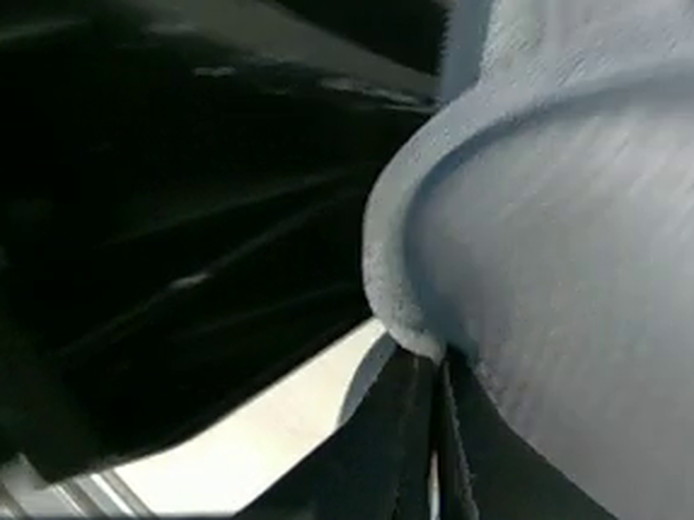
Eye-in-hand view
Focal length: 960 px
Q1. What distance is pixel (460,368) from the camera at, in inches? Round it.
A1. 5 in

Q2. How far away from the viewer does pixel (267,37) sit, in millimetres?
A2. 109 mm

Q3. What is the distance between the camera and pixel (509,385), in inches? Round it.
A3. 5 in

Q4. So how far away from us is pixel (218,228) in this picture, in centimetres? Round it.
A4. 12 cm

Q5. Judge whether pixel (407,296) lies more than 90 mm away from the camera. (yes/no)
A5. Yes

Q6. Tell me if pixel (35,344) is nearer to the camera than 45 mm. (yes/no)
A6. No

